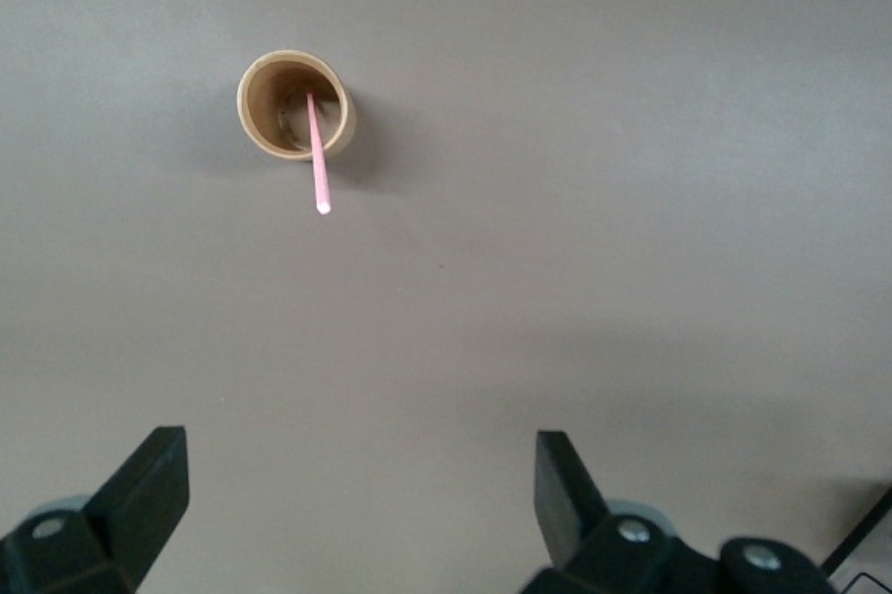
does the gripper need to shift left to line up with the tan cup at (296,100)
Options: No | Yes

Yes

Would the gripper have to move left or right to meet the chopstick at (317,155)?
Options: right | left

left

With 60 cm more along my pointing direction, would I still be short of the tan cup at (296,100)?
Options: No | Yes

No

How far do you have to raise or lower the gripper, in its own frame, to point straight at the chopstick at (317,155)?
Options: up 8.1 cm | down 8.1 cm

up 8.1 cm

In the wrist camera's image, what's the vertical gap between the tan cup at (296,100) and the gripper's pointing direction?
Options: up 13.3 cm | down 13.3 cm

up 13.3 cm

